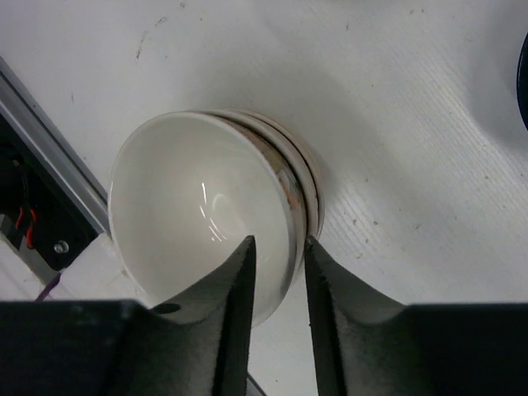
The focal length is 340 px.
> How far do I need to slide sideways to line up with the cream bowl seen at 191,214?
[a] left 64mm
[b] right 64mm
[a] left 64mm
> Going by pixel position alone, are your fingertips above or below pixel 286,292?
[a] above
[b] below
[a] above
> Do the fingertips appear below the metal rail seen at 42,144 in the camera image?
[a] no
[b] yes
[b] yes
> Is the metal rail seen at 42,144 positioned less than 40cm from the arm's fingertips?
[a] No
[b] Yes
[b] Yes
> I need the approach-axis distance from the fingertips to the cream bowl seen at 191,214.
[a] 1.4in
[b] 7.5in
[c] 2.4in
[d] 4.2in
[c] 2.4in
